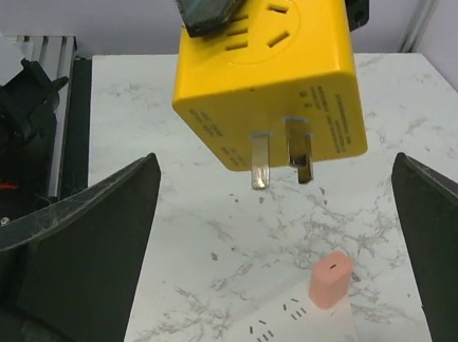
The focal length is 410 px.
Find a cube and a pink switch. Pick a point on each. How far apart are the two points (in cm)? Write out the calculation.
Cube: pixel (272, 59), depth ≈ 12.9 cm
Pink switch: pixel (330, 279), depth ≈ 40.4 cm
Offset in the image plane ≈ 18.7 cm
Depth offset = 40.4 - 12.9 = 27.5 cm
Distance = sqrt(offset in the image plane^2 + depth offset^2) = sqrt(18.7^2 + 27.5^2) = 33.3 cm
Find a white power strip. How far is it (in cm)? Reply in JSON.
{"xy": [288, 338], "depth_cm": 39.3}
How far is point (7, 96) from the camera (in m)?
0.41
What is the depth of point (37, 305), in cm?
7.7
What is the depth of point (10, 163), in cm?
45.9
